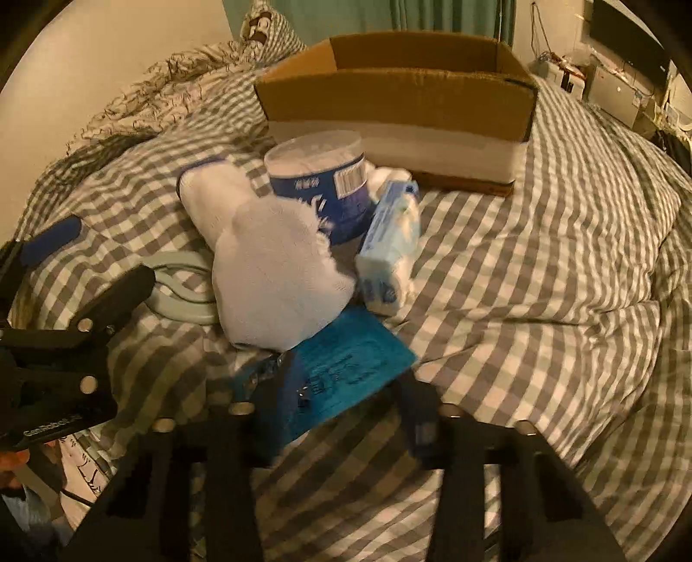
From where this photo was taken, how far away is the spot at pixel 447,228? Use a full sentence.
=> Along the camera's viewing axis, the spot at pixel 447,228 is 18.5 centimeters out.
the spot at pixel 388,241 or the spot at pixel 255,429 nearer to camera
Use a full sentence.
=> Between the spot at pixel 388,241 and the spot at pixel 255,429, the one more in the foreground is the spot at pixel 255,429.
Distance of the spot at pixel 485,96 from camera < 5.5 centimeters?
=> No
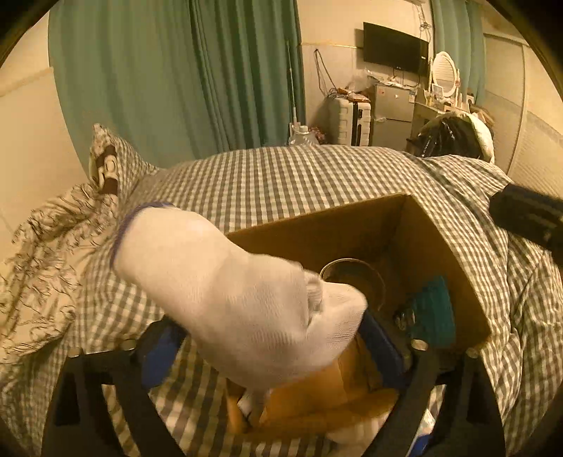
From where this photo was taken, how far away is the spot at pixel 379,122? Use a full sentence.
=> Along the camera's viewing axis, the spot at pixel 379,122 is 142.1 centimeters out.
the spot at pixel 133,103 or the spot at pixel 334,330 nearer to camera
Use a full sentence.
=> Between the spot at pixel 133,103 and the spot at pixel 334,330, the one more in the foreground is the spot at pixel 334,330.
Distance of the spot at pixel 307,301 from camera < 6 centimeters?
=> No
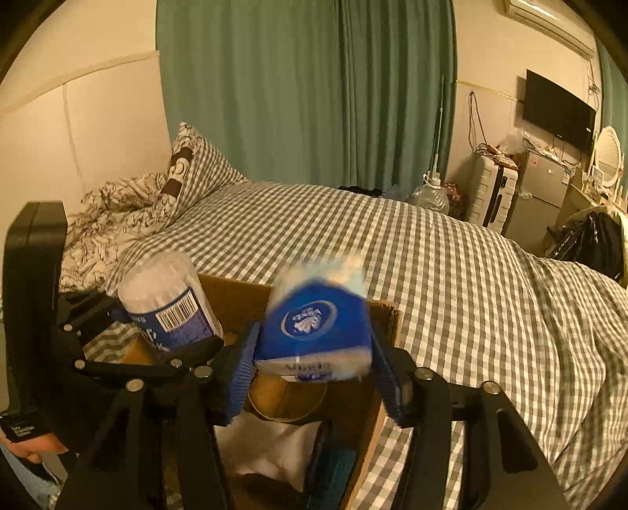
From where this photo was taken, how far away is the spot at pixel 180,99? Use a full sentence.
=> Along the camera's viewing axis, the spot at pixel 180,99 is 59.4 centimeters out.
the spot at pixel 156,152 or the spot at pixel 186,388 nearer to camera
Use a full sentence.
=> Between the spot at pixel 156,152 and the spot at pixel 186,388, the one more in the foreground is the spot at pixel 186,388.
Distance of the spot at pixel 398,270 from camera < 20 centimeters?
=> No
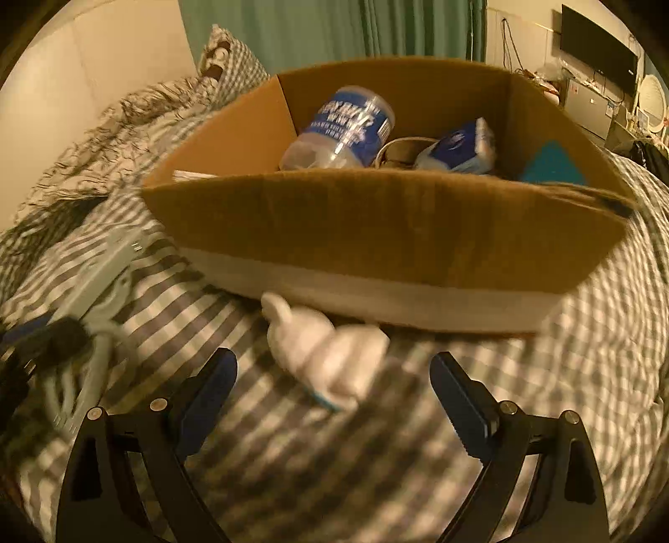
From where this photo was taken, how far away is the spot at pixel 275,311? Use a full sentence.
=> Along the camera's viewing axis, the spot at pixel 275,311 is 11.8 centimeters out.
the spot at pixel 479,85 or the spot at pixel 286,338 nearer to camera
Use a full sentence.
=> Between the spot at pixel 479,85 and the spot at pixel 286,338, the one more in the foreground is the spot at pixel 286,338.
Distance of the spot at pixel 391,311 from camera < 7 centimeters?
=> No
